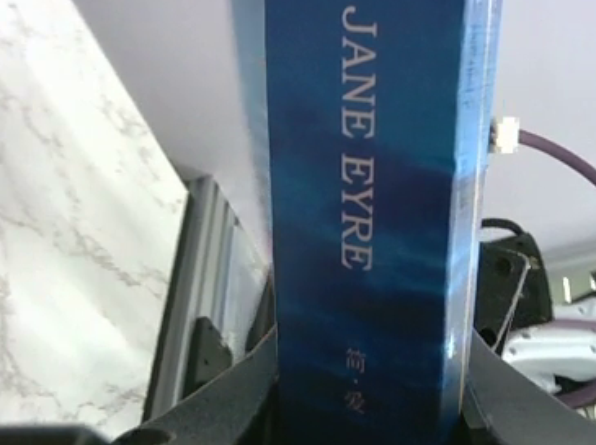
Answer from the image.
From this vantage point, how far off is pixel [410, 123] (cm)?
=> 6.5 centimeters, roughly.
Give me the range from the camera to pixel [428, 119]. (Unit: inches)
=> 2.5 inches or so.
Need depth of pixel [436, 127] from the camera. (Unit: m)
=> About 0.064 meters from the camera.
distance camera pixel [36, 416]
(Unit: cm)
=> Depth: 39.3 centimeters.
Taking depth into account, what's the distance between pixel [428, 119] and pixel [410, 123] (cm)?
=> My estimate is 0.2 centimeters.
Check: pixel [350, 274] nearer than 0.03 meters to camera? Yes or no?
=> no
